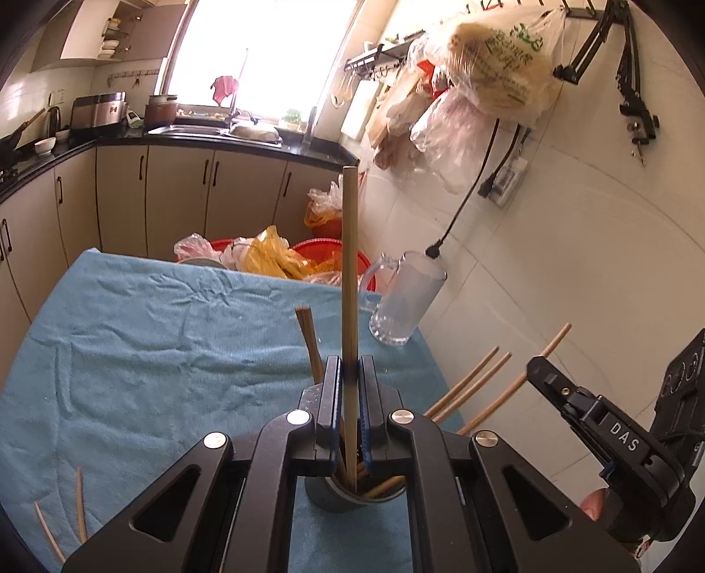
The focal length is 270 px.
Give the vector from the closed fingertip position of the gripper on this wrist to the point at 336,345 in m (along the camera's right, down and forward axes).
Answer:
(-0.021, 0.046, 0.293)

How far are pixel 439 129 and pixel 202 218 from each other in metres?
1.208

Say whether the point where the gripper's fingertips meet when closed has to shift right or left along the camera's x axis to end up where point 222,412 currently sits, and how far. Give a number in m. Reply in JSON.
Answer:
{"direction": "left", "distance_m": 0.148}

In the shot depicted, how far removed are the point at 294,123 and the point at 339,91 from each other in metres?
0.367

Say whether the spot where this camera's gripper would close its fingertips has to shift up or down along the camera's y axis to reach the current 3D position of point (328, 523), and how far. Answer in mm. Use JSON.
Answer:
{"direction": "down", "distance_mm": 206}

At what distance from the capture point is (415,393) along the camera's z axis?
397mm

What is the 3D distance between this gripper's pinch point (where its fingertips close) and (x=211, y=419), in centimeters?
22.9

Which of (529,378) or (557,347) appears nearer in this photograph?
(529,378)

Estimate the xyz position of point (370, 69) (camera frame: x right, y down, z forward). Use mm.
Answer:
(115, -1262, 1139)

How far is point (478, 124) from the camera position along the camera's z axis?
0.477 metres

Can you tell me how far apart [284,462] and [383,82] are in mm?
1489

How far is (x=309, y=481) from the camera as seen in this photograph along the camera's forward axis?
224 millimetres

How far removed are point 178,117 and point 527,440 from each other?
2157 millimetres

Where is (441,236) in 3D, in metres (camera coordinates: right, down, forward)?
(0.235, -0.147, 0.660)

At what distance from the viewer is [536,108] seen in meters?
0.315

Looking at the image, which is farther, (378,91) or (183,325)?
(378,91)

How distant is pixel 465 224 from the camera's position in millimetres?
583

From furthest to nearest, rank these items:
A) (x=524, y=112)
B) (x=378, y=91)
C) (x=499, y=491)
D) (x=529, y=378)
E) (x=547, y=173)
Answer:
1. (x=378, y=91)
2. (x=547, y=173)
3. (x=524, y=112)
4. (x=529, y=378)
5. (x=499, y=491)

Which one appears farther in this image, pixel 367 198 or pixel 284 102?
pixel 284 102

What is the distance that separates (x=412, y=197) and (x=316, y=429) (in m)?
0.822

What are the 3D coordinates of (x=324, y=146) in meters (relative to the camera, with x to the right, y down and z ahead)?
(-0.165, -0.931, 1.525)

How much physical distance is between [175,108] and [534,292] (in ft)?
6.280

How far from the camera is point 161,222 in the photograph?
3.805ft

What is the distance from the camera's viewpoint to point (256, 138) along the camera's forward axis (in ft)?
3.874

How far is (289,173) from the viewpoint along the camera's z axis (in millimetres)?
1212

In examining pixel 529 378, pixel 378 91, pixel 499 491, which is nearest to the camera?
pixel 499 491

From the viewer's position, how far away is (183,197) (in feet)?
3.677
